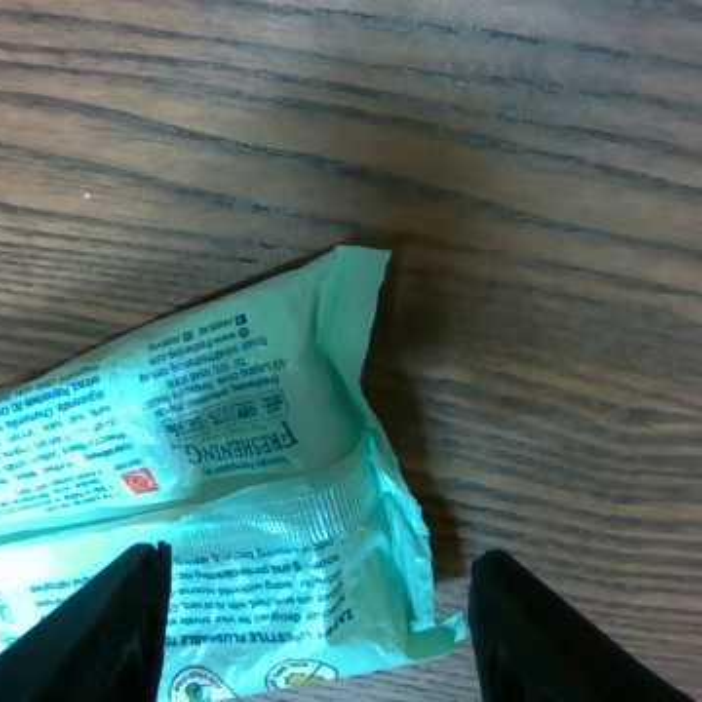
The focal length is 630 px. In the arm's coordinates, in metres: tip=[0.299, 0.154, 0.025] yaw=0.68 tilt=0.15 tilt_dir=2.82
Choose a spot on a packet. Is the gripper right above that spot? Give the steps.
Packet: at (197, 441)
Where the gripper would land: (330, 522)
Offset right in the image ~ -0.023 m
Offset up in the image ~ 0.012 m
Image right, in the arm's axes = (cos(yaw), sin(yaw)) = (cos(0.68), sin(0.68)) = (0.778, 0.629)
Image up, in the arm's axes = (-sin(yaw), cos(yaw)) = (-0.629, 0.778)
Move = offset right * image right + offset up * image up = -0.023 * (0.778, 0.629) + 0.012 * (-0.629, 0.778) = (-0.025, -0.005) m
Target = tip + move = (0.299, 0.154) + (-0.025, -0.005) = (0.274, 0.149) m
Length of the move = sqrt((-0.025)**2 + (-0.005)**2) = 0.025 m
Lined up (within 0.02 m)? 0.025 >= 0.02, so no
